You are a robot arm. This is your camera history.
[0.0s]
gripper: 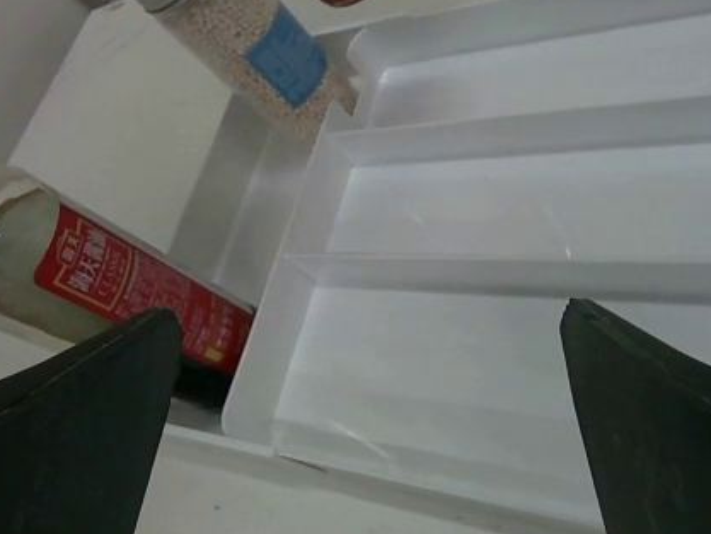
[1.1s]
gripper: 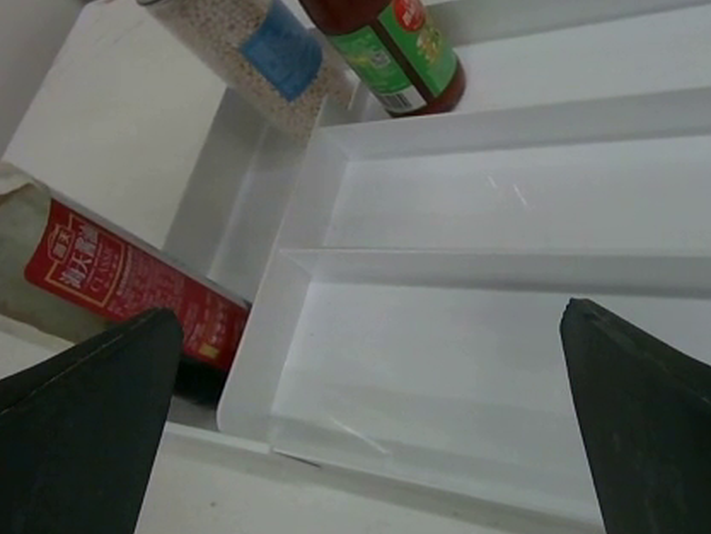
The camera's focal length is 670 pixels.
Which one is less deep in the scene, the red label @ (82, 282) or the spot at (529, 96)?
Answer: The red label @ (82, 282)
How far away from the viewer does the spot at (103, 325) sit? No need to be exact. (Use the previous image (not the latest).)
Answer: 299 mm
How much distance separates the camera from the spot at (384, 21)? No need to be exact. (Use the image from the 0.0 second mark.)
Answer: 408 mm
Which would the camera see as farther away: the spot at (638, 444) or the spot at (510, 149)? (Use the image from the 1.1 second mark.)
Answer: The spot at (510, 149)
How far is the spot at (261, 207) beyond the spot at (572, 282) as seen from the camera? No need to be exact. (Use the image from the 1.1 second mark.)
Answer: 146 mm
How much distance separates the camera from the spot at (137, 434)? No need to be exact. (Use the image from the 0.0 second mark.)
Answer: 127 mm
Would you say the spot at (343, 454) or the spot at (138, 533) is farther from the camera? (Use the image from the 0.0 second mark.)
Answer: The spot at (138, 533)
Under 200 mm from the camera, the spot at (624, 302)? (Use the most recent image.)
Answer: No
